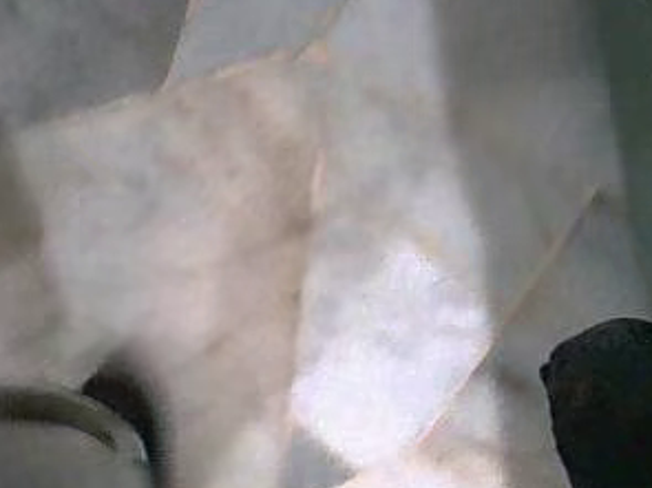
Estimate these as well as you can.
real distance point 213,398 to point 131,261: 10.9 cm
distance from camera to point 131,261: 60.2 cm
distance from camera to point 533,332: 64.2 cm
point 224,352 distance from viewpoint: 60.7 cm
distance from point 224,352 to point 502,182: 22.4 cm
